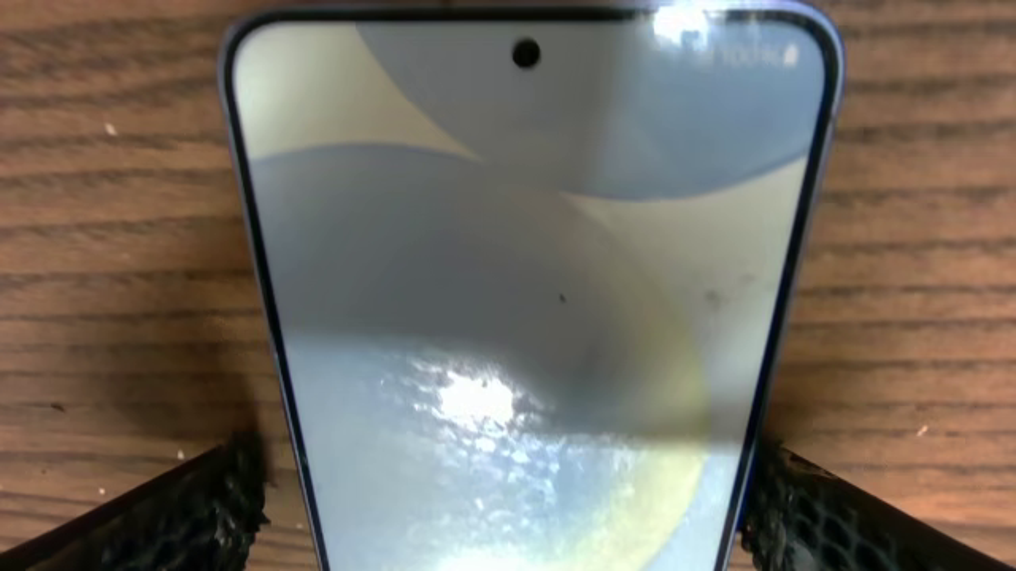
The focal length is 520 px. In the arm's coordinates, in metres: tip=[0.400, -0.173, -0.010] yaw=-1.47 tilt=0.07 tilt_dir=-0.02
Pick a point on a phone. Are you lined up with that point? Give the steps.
Phone: at (524, 238)
Spot straight below the gripper: (504, 469)
Error right in the picture ≈ 0.004 m
Error up in the picture ≈ 0.045 m
Picture right, in the arm's axes = (cos(yaw), sin(yaw)) = (cos(-1.47), sin(-1.47)) = (0.101, -0.995)
Picture up, in the arm's axes = (-sin(yaw), cos(yaw)) = (0.995, 0.101)
Move = error right * picture right + error up * picture up = 0.004 * (0.101, -0.995) + 0.045 * (0.995, 0.101) = (0.045, 0.001) m
Goal = tip + move = (0.400, -0.173) + (0.045, 0.001) = (0.445, -0.172) m
Length of the move = sqrt(0.045^2 + 0.001^2) = 0.045 m
Lined up (within 0.02 m)? 0.045 >= 0.02, so no
